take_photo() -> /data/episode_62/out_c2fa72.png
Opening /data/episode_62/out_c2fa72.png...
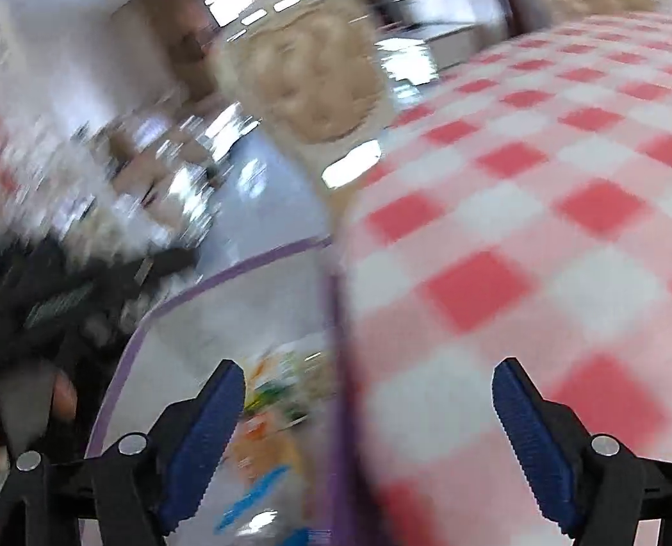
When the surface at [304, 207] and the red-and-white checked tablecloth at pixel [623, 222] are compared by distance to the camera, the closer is the red-and-white checked tablecloth at pixel [623, 222].
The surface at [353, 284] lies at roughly 29.0 cm from the camera.
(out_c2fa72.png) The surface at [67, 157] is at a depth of 141.2 cm.
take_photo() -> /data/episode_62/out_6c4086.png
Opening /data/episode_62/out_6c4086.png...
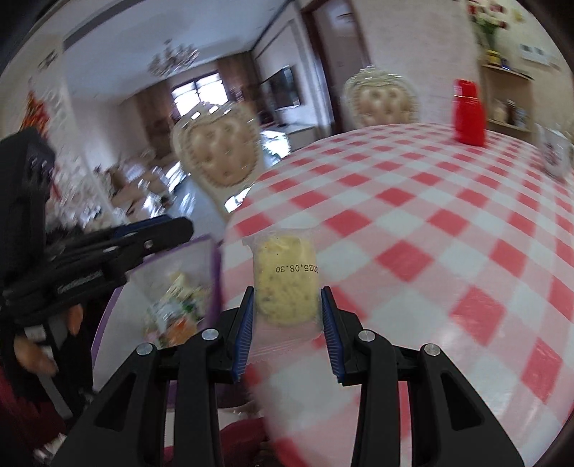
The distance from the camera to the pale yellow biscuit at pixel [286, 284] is 12.0 cm.
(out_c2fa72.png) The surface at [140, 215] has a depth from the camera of 178.6 cm.
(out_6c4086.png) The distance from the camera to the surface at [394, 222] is 29.2 cm.
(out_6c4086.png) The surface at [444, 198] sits 30.7 cm from the camera.
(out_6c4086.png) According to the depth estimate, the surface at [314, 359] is 17.0 cm from the camera.
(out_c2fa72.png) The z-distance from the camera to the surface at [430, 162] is 38.2 cm.
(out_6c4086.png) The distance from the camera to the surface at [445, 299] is 17.5 cm.
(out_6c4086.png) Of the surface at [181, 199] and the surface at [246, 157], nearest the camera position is the surface at [246, 157].
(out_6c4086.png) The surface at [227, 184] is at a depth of 112.3 cm.
